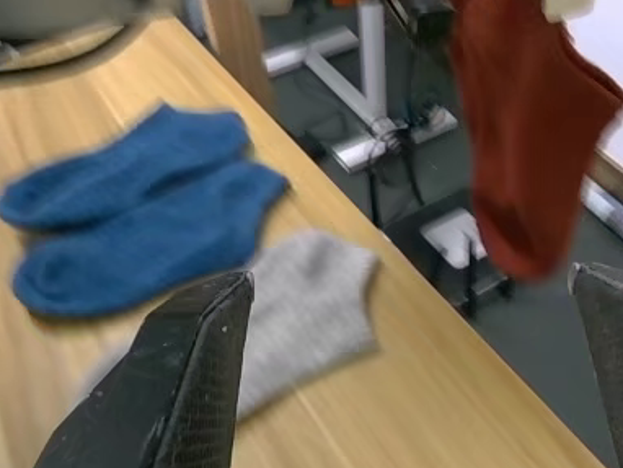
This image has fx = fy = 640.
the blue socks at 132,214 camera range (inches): 17.4
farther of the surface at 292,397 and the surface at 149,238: surface at 149,238
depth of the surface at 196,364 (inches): 2.9
